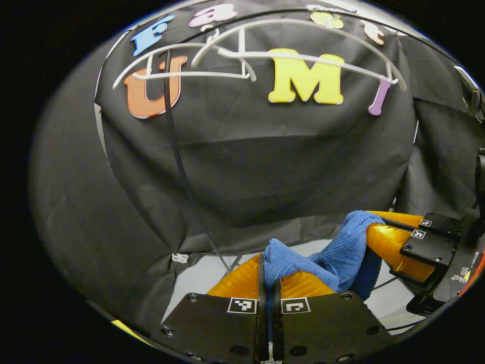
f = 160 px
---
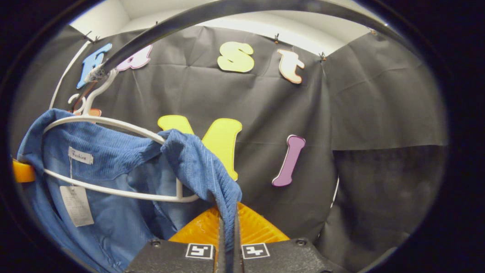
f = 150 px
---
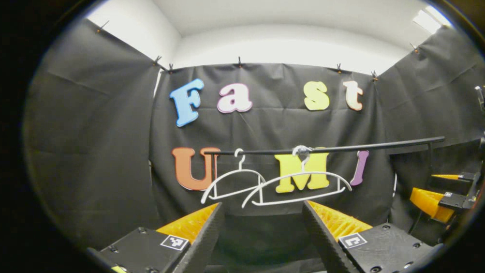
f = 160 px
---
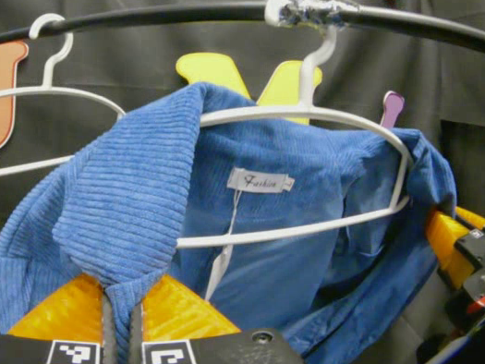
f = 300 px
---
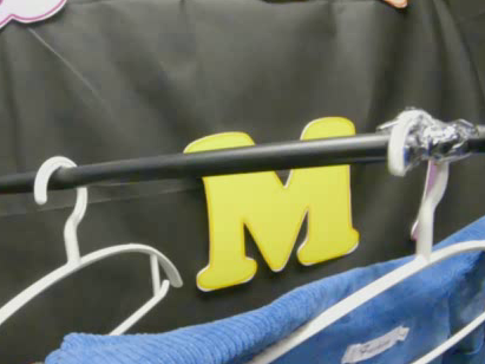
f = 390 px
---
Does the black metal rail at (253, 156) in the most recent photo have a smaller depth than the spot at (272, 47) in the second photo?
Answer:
yes
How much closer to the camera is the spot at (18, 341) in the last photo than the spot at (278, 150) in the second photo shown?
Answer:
21.5 centimeters
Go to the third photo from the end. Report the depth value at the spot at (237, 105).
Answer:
89.9 centimeters
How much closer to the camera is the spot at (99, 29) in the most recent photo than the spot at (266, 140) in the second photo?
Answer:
15.9 centimeters
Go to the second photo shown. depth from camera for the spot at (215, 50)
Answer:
65.1 centimeters
